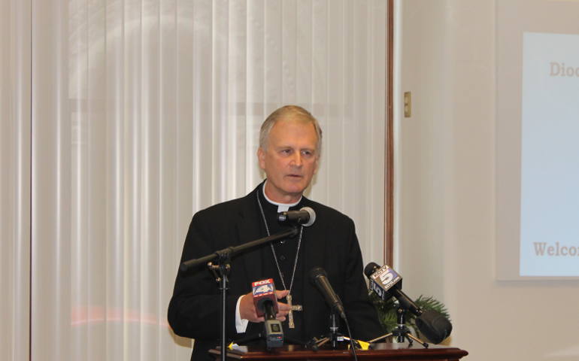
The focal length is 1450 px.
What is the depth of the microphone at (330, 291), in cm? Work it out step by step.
Edge pixels: (315, 267), (344, 320)
Real size parallel to the image plane: about 19.7 cm
Size in the image = sqrt((344 - 315)^2 + (320 - 267)^2) = 60 px
Distance from the camera = focal length * real size / size in the image = 1450 * 19.7 / 60 = 476.1 cm
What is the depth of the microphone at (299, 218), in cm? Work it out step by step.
Edge pixels: (278, 220), (315, 213)
Real size parallel to the image plane: about 13.4 cm
Size in the image = sqrt((315 - 278)^2 + (220 - 213)^2) = 38 px
Distance from the camera = focal length * real size / size in the image = 1450 * 13.4 / 38 = 511.3 cm
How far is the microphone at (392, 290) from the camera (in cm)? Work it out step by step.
Edge pixels: (364, 267), (449, 336)
Real size parallel to the image plane: about 37.1 cm
Size in the image = sqrt((449 - 364)^2 + (336 - 267)^2) = 109 px
Distance from the camera = focal length * real size / size in the image = 1450 * 37.1 / 109 = 493.5 cm
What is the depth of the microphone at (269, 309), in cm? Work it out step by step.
Edge pixels: (261, 280), (274, 348)
Real size parallel to the image plane: about 23.0 cm
Size in the image = sqrt((274 - 261)^2 + (348 - 280)^2) = 69 px
Distance from the camera = focal length * real size / size in the image = 1450 * 23.0 / 69 = 483.3 cm
